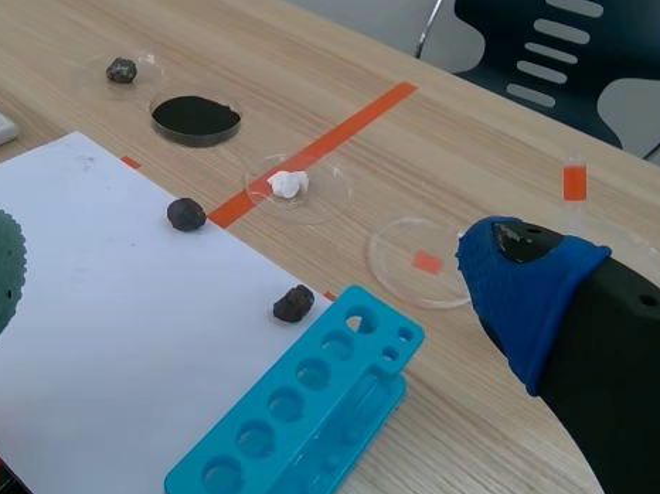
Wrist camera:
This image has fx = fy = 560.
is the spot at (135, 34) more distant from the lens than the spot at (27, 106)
Yes.
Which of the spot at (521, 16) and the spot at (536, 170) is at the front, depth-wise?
The spot at (536, 170).
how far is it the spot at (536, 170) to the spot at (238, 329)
Approx. 353 millimeters.
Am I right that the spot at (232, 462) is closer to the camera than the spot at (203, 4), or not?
Yes.
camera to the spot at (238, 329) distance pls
Approx. 375 millimeters.
